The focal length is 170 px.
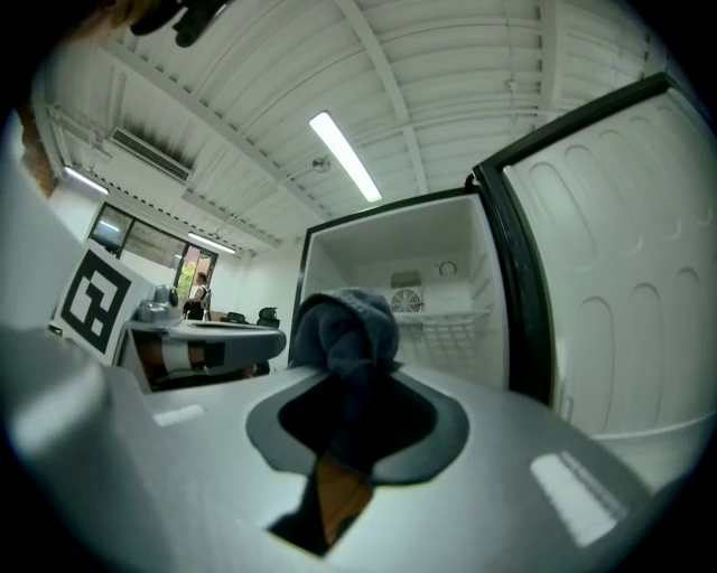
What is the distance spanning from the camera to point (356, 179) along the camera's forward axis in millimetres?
1708

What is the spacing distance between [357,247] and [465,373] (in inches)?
16.55

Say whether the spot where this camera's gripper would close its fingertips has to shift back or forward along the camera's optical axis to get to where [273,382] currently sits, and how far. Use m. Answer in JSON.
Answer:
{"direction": "back", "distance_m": 0.040}

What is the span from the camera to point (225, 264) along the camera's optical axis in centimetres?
407.0

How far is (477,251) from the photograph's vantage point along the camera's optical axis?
10.82 inches

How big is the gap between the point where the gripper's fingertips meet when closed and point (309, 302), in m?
0.04

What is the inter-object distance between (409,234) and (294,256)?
3.74 metres

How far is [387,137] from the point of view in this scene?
151.8cm

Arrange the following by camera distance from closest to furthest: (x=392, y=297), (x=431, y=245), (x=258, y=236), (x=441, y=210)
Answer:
(x=441, y=210) → (x=431, y=245) → (x=392, y=297) → (x=258, y=236)

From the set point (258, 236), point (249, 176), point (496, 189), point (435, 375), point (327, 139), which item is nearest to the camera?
point (435, 375)

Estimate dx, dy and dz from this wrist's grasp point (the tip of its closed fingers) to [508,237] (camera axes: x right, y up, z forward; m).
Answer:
(0.186, 0.102, 0.056)

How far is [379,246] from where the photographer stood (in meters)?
0.44

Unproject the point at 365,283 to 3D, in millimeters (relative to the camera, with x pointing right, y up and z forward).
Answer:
(17, -19, 538)

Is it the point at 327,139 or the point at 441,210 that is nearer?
the point at 441,210

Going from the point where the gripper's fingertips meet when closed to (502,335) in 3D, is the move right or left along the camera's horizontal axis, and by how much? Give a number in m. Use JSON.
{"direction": "right", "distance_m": 0.193}

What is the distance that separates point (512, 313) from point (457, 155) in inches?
90.16

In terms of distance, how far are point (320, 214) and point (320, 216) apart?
0.04m

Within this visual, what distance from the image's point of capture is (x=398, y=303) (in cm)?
46.0

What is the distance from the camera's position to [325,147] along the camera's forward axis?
168.7 centimetres

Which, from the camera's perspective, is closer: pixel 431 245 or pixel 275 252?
pixel 431 245

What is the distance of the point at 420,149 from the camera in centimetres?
161.0

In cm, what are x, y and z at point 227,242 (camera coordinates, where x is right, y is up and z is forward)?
(-366.3, 98.4, 391.2)

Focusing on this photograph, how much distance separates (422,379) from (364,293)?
60mm

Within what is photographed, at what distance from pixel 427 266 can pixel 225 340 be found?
0.47m

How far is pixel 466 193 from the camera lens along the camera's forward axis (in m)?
0.26

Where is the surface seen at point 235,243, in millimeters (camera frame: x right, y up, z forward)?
(-3426, 948, 3975)
